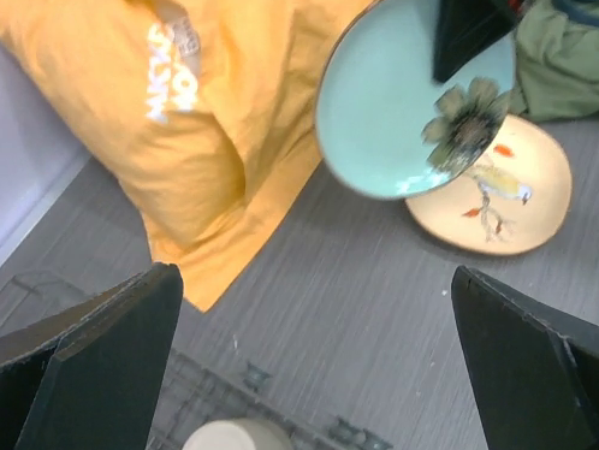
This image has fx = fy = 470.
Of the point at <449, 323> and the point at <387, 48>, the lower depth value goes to the point at <387, 48>.
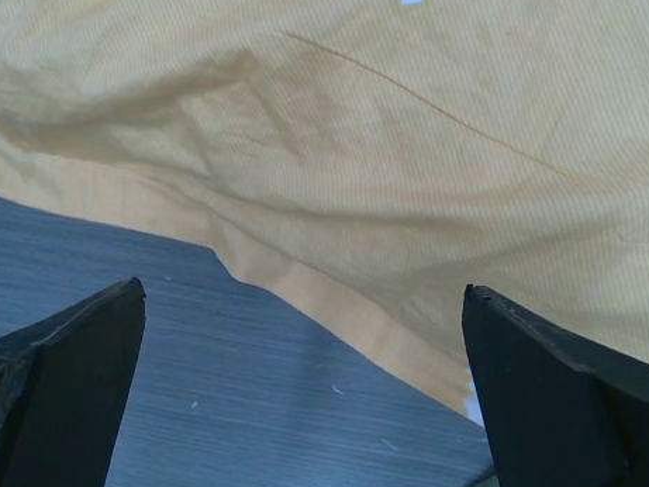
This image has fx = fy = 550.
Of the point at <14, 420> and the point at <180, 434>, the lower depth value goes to the point at <14, 420>.
